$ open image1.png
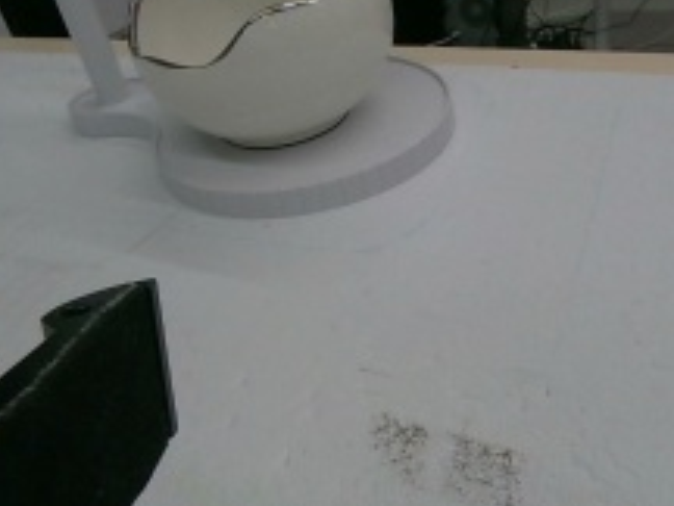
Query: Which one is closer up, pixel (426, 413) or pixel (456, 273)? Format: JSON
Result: {"value": "pixel (426, 413)"}
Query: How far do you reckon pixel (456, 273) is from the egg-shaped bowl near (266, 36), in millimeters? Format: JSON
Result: {"value_mm": 132}
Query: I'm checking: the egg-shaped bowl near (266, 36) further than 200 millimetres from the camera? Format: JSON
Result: {"value": true}
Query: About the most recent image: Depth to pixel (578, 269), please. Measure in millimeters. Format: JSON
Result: {"value_mm": 264}
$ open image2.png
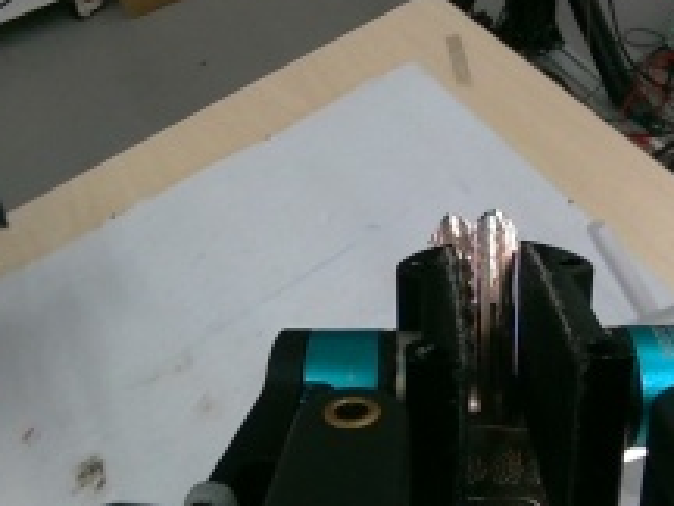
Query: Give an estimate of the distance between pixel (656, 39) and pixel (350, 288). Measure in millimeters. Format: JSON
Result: {"value_mm": 1358}
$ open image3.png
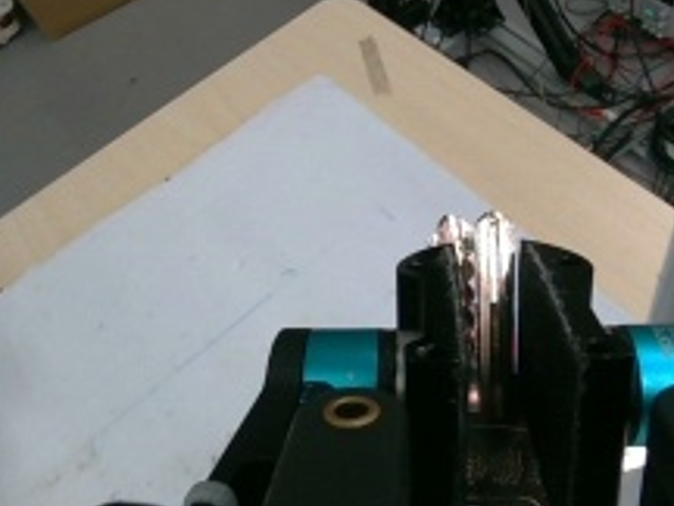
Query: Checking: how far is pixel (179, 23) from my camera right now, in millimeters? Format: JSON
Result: {"value_mm": 1712}
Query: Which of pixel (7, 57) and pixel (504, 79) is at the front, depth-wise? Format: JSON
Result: {"value": "pixel (504, 79)"}
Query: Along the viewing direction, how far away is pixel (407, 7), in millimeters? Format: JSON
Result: {"value_mm": 1408}
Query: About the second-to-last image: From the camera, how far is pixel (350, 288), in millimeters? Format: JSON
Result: {"value_mm": 437}
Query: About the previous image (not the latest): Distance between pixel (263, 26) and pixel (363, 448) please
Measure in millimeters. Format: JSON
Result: {"value_mm": 1776}
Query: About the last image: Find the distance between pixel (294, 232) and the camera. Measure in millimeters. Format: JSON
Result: {"value_mm": 430}
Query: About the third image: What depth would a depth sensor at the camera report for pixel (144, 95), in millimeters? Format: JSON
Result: {"value_mm": 1589}
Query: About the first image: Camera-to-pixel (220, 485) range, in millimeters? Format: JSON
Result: {"value_mm": 216}
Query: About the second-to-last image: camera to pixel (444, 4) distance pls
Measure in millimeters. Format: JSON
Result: {"value_mm": 619}
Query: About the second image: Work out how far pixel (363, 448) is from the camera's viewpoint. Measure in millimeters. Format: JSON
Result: {"value_mm": 64}
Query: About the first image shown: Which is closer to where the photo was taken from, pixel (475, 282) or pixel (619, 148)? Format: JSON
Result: {"value": "pixel (475, 282)"}
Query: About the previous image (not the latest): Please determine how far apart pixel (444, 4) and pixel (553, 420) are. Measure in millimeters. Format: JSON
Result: {"value_mm": 594}
